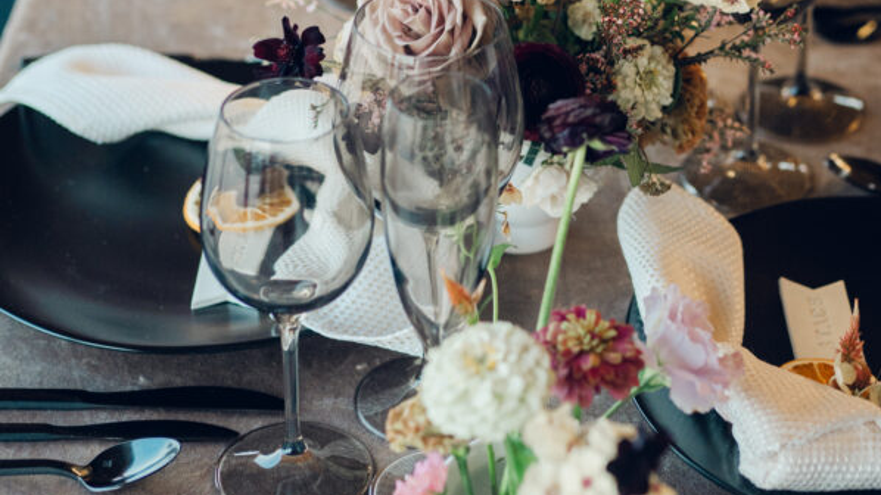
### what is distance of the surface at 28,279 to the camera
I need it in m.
The camera is 1.51 m from the surface at 28,279.

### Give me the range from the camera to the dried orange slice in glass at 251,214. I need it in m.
Depth: 1.30 m.

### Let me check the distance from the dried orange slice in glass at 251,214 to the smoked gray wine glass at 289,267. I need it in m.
Estimated: 0.04 m.

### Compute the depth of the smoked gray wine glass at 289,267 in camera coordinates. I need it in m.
It's about 1.32 m away.

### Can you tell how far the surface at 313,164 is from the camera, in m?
It's 1.30 m away.

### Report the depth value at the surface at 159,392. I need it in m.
1.45 m, roughly.

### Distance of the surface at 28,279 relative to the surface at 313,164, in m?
Best guess: 0.30 m.

